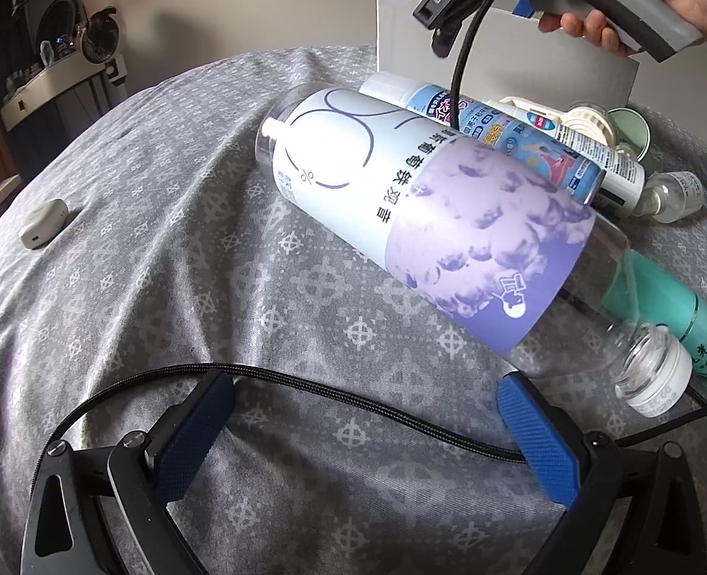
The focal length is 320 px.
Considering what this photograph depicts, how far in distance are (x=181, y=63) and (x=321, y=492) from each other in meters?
1.602

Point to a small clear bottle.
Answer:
(676, 192)

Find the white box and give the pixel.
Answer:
(546, 68)

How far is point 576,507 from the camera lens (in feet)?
0.134

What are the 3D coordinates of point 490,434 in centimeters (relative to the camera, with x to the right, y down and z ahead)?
(5.1, 5.7, 10.4)

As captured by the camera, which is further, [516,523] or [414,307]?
[414,307]

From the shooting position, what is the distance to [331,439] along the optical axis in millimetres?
108

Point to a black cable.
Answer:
(316, 389)

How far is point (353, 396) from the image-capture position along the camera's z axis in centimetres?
11.6

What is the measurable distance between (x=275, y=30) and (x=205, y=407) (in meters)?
1.358

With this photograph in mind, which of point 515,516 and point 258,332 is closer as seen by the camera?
point 515,516

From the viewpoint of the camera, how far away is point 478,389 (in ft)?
0.375

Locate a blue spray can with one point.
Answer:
[500,135]

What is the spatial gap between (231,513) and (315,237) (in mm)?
131

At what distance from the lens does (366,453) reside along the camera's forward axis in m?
0.105

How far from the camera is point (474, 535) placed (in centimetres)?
8.1

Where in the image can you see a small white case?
(42, 223)

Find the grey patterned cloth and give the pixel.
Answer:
[160,274]

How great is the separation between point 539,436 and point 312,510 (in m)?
0.080

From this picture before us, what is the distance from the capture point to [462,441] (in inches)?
4.04

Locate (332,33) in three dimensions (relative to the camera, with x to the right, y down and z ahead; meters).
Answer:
(-0.100, -0.955, 0.922)

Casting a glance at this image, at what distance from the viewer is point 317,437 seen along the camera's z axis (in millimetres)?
109
